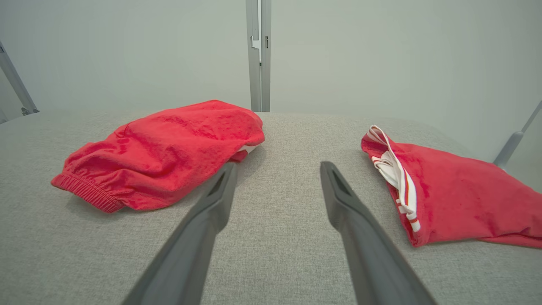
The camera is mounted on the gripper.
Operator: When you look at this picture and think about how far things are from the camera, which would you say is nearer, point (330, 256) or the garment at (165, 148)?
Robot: point (330, 256)
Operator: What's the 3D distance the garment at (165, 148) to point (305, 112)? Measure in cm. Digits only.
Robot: 58.7
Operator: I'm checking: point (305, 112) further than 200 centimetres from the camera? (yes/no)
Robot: no
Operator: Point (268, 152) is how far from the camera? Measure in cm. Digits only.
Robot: 32.4
